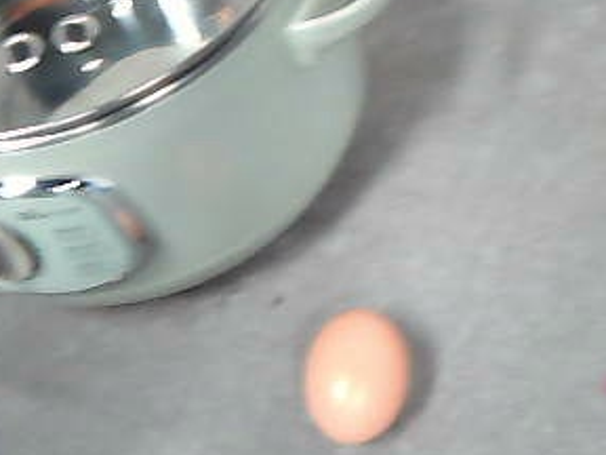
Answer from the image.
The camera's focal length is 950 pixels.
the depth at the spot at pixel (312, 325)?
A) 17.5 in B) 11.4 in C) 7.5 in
A
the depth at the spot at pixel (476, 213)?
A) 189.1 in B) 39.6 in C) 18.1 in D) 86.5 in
C
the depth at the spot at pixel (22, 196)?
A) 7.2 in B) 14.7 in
B
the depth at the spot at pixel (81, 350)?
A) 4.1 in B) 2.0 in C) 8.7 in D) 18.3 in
D
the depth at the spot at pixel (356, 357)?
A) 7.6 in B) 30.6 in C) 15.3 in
C
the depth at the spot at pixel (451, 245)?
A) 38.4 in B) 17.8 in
B
